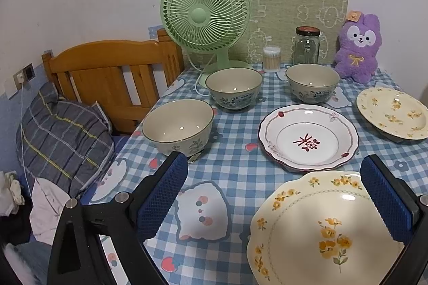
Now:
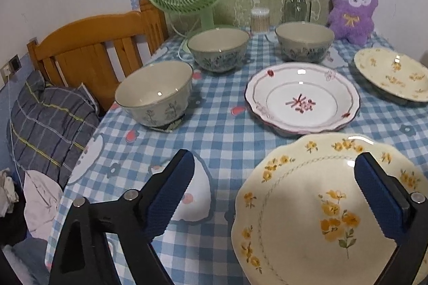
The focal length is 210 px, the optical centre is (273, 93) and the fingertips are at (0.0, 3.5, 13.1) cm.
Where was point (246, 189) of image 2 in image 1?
[259, 215]
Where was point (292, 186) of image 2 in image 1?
[297, 213]
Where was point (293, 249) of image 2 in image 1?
[296, 263]
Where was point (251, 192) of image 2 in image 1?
[263, 218]
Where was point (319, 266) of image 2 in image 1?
[316, 278]
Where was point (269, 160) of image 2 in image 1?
[278, 193]
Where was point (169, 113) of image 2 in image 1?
[193, 148]
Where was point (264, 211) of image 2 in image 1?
[272, 233]
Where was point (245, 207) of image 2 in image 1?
[258, 230]
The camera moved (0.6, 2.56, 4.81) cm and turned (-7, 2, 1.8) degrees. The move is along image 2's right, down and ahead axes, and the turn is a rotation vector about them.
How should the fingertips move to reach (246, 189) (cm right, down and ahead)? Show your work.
Match in image 1: (259, 215)
Lens distortion: too large to triangulate
Depth ~ 18.6 cm
Right of the camera ~ -2.6 cm
Down from the camera ~ 9.2 cm
From the fingertips = (right, down, depth) - fingertips = (-2.6, 9.2, 18.6) - (0.0, 3.5, 13.1) = (-2.6, 5.7, 5.5) cm
Between the fingers? no
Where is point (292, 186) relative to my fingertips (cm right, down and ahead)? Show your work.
Match in image 1: (297, 213)
Lens distortion: too large to triangulate
Depth ~ 21.3 cm
Right of the camera ~ 2.1 cm
Down from the camera ~ 10.1 cm
From the fingertips = (right, down, depth) - fingertips = (2.1, 10.1, 21.3) - (0.0, 3.5, 13.1) = (2.1, 6.6, 8.2) cm
Between the fingers? no
